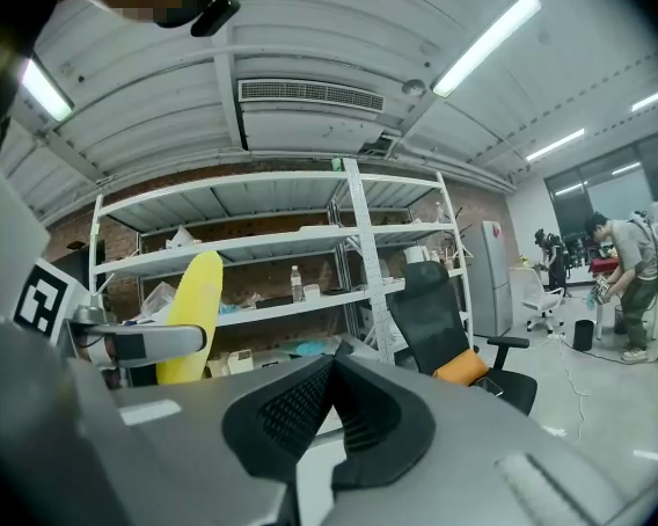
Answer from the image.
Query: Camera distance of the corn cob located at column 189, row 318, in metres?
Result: 0.142
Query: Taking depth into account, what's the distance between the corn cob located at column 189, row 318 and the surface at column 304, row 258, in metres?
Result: 1.531
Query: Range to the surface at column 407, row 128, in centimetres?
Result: 164.5
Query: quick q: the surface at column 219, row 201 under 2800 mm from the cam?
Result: yep
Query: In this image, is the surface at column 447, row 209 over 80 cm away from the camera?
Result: yep
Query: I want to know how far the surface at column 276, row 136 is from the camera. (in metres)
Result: 1.451
